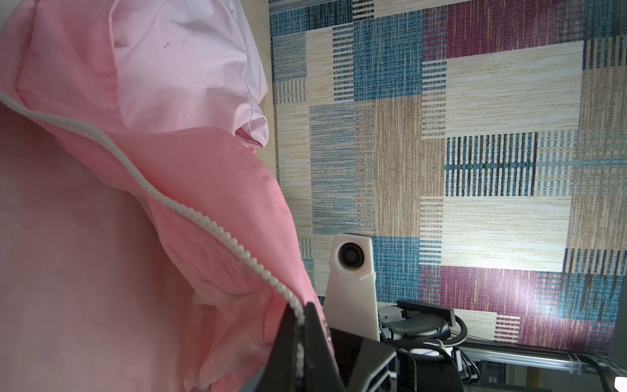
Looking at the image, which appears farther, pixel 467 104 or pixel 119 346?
pixel 467 104

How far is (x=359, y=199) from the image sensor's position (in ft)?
2.320

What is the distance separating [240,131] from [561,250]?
876mm

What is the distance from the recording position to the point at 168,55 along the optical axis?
0.239 meters

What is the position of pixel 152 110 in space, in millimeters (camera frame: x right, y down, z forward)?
(-153, -76, 226)

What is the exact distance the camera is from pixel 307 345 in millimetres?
69

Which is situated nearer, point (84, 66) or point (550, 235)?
point (84, 66)

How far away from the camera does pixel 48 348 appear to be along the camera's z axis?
161 millimetres

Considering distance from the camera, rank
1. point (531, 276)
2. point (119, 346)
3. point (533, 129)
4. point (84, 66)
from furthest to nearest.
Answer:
point (531, 276), point (533, 129), point (119, 346), point (84, 66)

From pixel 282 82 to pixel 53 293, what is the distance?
70.7cm

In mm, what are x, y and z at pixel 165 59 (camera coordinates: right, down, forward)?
(-147, -131, 236)

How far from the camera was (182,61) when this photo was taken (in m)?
0.256

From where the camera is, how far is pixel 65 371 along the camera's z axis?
170 mm

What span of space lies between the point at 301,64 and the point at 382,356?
744 millimetres

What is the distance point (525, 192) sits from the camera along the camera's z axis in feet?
1.960

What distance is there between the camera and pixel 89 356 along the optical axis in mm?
186

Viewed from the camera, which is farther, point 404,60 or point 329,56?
point 329,56

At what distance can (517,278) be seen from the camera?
24.78 inches

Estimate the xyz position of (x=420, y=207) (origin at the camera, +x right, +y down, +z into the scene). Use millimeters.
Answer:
(362, 50, 667)

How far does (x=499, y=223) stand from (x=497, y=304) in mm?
233

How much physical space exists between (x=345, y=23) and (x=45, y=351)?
834 mm

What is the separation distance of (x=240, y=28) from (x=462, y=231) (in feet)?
2.420

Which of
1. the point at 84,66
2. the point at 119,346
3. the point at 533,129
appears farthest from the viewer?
the point at 533,129
